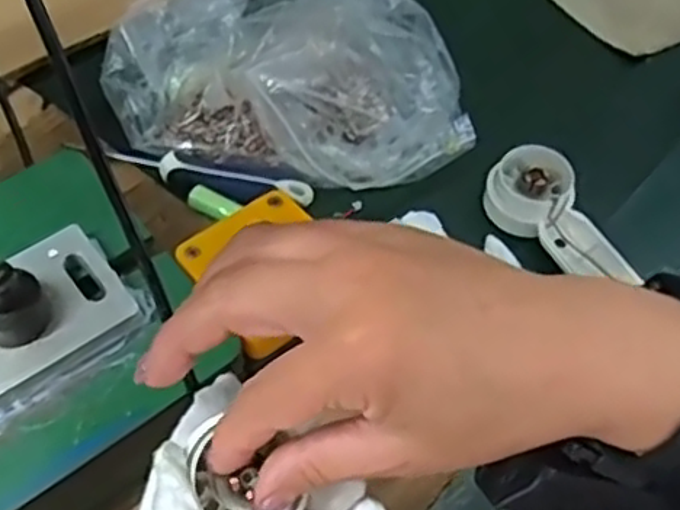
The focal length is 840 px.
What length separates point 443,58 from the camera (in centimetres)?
51.7

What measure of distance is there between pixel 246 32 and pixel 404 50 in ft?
0.318

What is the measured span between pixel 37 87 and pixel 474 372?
0.395 m

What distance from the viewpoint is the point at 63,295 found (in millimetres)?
372

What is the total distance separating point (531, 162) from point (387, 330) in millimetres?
283

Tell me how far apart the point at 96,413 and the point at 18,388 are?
36 mm

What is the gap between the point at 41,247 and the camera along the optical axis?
38.3cm

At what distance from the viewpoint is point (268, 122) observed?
0.469 metres

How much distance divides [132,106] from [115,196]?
20.5cm

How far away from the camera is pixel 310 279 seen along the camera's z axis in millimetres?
251

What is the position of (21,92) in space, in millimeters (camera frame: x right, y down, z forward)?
(-201, -102, 522)

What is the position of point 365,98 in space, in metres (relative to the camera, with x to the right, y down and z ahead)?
(0.014, -0.095, 0.521)

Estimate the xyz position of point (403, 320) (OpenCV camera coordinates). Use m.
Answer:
(0.017, 0.019, 0.239)

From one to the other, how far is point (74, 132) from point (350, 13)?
0.609 feet

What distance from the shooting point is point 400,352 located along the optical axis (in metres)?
0.238

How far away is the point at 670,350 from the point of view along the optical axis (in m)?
0.261

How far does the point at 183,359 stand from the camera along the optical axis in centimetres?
27.2

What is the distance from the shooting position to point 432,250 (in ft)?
0.852
